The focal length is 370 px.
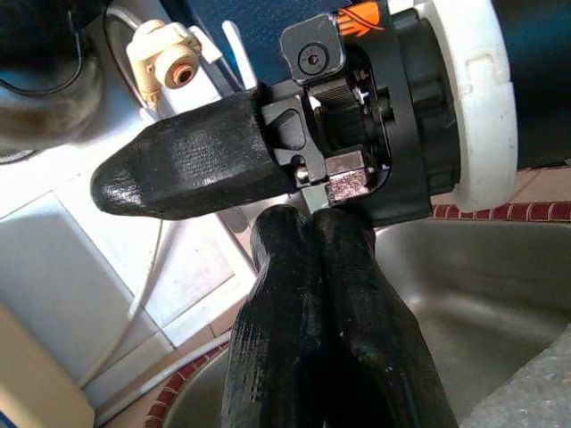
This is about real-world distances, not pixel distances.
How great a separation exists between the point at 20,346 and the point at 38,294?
3.74 inches

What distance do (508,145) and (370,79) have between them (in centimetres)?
3.6

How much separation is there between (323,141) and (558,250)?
14.10 inches

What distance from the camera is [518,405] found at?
0.541ft

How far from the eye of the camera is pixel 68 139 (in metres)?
0.437

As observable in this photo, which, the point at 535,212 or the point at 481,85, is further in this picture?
the point at 535,212

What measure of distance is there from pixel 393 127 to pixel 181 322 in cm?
50.2

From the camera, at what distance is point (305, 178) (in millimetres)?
101

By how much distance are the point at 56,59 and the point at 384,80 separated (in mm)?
410

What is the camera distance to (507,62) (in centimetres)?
7.5

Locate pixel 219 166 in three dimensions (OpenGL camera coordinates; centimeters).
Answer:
(-1.9, 1.4, -10.2)

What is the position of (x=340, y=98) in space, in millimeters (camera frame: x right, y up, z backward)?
(14, 31, -92)

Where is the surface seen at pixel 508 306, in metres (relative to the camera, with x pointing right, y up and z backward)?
(0.269, -0.109, -0.430)

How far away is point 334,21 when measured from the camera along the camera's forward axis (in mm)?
83

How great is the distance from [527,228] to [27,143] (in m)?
0.551

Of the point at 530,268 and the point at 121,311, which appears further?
the point at 121,311

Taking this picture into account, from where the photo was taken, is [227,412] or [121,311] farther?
[121,311]

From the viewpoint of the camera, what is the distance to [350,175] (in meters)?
0.094

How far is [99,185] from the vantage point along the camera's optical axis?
110mm

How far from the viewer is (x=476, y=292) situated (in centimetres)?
46.8

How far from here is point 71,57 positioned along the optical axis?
0.379 m

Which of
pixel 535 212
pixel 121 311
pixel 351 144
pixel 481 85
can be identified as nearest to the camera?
pixel 481 85

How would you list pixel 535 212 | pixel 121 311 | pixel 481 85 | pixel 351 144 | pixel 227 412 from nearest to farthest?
pixel 227 412 < pixel 481 85 < pixel 351 144 < pixel 535 212 < pixel 121 311
